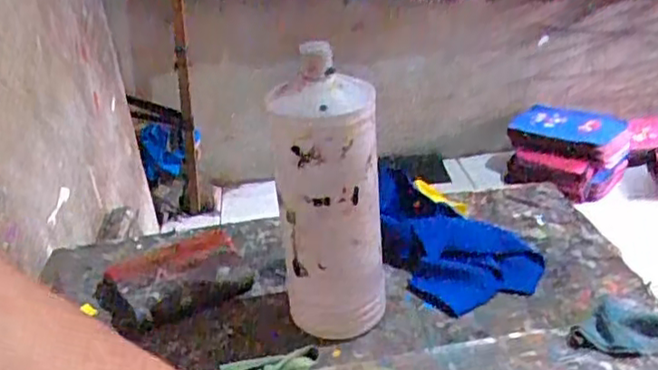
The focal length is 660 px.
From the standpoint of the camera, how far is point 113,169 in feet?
3.381

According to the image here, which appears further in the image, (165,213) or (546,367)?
(165,213)

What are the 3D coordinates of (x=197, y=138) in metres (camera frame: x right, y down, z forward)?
(-0.404, -0.143, 2.013)

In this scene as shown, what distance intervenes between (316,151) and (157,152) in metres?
1.573

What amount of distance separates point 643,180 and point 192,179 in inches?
55.62

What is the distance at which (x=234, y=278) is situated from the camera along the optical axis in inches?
24.14

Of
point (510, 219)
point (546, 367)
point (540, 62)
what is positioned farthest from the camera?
point (540, 62)

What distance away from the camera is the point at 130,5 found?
1.587 m

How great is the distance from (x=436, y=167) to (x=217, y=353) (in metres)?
1.687

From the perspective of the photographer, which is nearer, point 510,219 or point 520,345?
point 520,345

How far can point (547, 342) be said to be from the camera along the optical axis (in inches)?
20.54

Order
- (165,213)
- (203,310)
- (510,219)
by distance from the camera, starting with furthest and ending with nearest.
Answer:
(165,213) → (510,219) → (203,310)

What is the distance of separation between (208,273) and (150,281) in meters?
0.053

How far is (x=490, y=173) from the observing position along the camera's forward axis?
7.675ft

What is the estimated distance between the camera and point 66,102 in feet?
2.779

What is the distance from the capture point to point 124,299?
0.588 m

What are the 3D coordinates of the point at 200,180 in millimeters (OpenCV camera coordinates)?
(-401, -16, 2053)

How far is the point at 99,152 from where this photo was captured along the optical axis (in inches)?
37.92

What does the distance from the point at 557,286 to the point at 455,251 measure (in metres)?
0.096

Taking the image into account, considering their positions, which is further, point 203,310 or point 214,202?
point 214,202

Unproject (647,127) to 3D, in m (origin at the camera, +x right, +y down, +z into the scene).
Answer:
(1.083, -0.196, 2.231)

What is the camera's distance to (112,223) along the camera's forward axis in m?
0.943

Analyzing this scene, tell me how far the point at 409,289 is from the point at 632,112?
2009 mm
